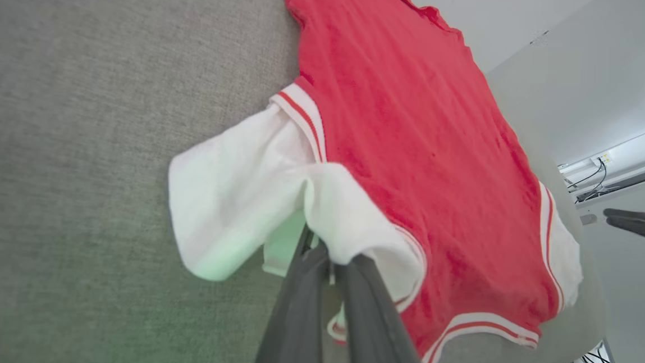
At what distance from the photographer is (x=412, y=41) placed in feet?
0.841

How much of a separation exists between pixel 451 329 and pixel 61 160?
0.226 meters

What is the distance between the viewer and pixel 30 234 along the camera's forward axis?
0.299 ft

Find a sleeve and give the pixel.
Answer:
(237, 211)

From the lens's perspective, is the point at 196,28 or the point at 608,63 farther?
the point at 608,63

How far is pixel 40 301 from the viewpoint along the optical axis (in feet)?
0.294

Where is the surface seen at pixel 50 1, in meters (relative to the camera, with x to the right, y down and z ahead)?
(-0.115, -0.075, 0.109)

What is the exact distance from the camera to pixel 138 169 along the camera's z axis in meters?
0.111

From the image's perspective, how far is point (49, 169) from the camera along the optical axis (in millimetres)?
97

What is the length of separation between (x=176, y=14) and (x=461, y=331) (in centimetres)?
26.2

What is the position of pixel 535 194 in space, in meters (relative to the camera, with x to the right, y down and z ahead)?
(0.240, 0.015, 0.301)

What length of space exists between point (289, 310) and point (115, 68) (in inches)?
4.84

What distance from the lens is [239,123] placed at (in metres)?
0.129

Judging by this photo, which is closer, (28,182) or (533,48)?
(28,182)

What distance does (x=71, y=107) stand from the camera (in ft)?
0.342

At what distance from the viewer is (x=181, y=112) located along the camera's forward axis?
12.5 centimetres

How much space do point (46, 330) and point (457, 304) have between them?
207 mm

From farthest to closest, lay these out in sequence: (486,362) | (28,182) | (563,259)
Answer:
1. (563,259)
2. (486,362)
3. (28,182)
